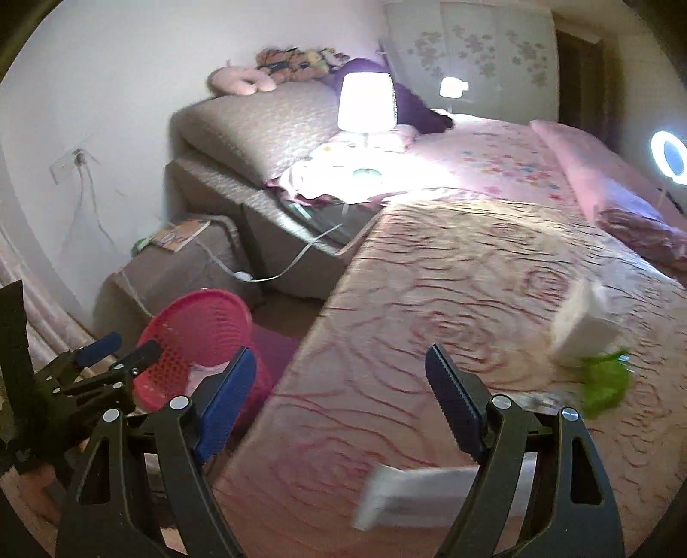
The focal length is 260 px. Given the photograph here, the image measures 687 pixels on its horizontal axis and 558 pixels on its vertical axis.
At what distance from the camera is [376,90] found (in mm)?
607

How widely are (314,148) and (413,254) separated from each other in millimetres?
975

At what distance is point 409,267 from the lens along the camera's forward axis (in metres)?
0.262

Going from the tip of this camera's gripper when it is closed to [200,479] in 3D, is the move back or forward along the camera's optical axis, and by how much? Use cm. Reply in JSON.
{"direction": "back", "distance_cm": 8.4}

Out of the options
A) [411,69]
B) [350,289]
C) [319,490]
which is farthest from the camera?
[411,69]

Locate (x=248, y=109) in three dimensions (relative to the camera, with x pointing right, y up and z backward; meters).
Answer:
(-0.386, 0.722, -0.880)

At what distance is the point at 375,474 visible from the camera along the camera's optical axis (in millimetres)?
133

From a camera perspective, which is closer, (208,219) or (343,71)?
(208,219)

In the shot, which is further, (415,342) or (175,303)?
(175,303)

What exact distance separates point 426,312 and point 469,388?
5.72 inches

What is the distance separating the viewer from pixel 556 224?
0.991ft

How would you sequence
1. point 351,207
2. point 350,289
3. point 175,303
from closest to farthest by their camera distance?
1. point 350,289
2. point 175,303
3. point 351,207

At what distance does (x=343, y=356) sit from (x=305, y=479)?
99mm

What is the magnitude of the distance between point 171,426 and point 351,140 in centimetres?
125.4

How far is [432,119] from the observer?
124.6 cm

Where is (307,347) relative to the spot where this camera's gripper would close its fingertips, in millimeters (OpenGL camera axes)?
(-29, -17, -82)

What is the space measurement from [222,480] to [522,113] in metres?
3.870

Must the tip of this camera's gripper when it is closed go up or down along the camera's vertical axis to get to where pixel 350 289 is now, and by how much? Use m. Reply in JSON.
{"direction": "up", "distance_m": 0.030}

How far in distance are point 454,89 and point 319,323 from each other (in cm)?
242.4

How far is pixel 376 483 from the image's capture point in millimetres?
123

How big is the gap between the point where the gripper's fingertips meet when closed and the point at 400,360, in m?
0.079

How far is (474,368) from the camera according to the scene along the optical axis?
17.5 cm

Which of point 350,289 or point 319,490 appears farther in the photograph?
point 350,289

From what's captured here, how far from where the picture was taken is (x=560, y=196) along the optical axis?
2.053 feet

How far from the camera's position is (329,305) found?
0.797 feet

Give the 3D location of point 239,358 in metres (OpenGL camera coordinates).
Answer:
(-0.042, -0.031, -0.101)

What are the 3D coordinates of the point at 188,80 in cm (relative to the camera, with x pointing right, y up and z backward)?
(-69.5, 92.0, -78.6)
